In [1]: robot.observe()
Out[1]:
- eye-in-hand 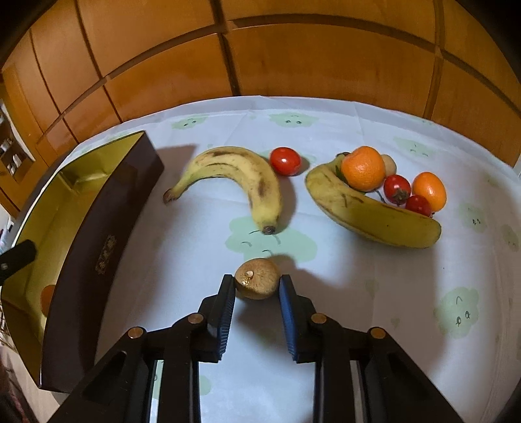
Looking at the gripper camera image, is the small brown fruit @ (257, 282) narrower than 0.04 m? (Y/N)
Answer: Y
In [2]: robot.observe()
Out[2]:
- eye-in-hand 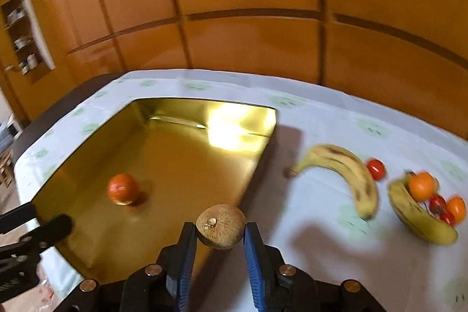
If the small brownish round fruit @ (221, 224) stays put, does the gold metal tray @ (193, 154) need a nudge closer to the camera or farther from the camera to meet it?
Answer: closer
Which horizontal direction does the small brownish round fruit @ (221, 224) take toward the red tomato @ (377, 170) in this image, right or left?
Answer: right
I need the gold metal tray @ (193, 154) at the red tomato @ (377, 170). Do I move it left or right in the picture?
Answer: right
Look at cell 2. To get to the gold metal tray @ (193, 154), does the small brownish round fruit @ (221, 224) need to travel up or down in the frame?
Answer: up
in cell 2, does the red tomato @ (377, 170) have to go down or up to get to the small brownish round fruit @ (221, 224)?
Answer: down
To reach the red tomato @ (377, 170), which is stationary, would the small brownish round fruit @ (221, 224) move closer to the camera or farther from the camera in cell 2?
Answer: farther
